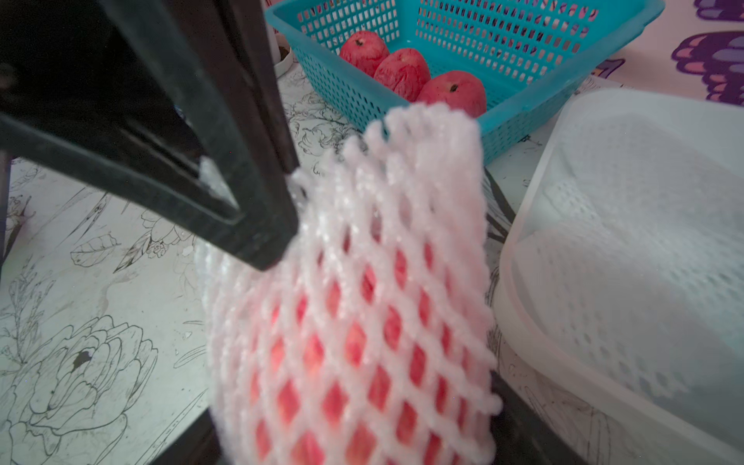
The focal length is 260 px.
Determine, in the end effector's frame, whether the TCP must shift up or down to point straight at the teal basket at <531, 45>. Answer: Up.
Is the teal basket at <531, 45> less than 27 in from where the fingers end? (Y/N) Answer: Y.
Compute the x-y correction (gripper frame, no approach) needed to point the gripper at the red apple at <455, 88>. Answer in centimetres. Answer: Right by 8.4 cm / up by 8.8 cm.
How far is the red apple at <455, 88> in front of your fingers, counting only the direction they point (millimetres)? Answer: About 219 mm.
